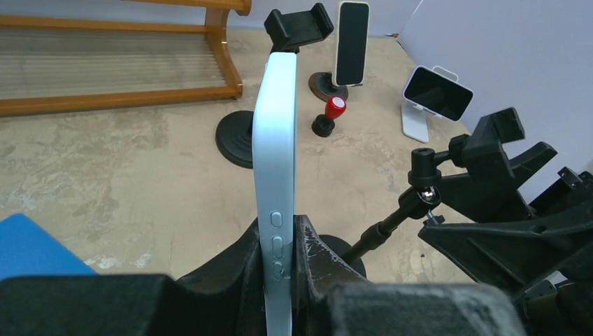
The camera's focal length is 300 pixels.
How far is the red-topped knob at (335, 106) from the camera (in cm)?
50.4
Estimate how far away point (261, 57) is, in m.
0.64
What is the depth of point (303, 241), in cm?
10.7
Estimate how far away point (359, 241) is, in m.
0.34
